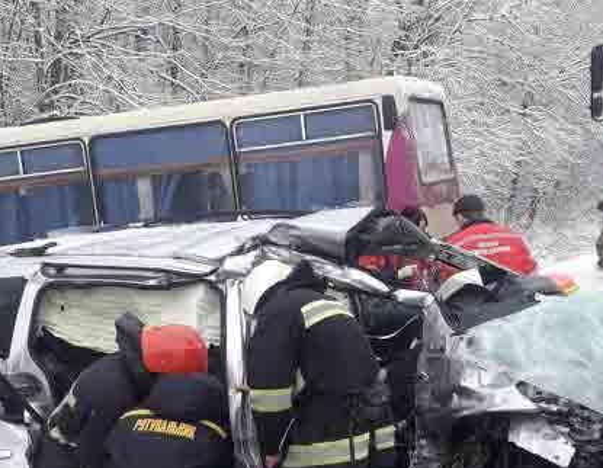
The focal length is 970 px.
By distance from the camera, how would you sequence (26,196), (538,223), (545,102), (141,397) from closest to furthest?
(141,397), (26,196), (545,102), (538,223)

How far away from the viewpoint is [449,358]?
4179 millimetres

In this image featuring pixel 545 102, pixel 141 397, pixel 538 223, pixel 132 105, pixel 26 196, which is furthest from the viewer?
pixel 538 223

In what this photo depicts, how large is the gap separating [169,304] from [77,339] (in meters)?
0.55

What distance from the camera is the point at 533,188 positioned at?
27.4 meters

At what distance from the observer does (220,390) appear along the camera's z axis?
4.02 m

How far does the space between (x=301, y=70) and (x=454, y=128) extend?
339cm

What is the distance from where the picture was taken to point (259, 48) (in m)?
17.3

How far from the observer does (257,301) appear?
13.7 ft

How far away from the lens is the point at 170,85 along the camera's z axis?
16013 millimetres

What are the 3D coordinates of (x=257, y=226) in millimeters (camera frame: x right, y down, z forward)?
(-223, -39, 4944)

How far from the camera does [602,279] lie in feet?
49.0

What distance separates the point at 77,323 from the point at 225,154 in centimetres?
593

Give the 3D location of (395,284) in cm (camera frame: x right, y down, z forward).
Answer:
(51, 28, 531)

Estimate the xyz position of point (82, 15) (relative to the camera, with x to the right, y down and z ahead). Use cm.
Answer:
(-349, -347, 1552)

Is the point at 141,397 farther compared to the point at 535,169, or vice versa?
the point at 535,169

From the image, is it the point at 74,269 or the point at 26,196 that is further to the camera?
the point at 26,196

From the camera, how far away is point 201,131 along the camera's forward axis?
10392mm

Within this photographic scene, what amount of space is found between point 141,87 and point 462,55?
7.05 metres

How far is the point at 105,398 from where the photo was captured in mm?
4000

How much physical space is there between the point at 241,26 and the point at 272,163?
725 cm

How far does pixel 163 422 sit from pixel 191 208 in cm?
671

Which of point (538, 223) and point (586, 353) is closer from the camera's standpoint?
point (586, 353)
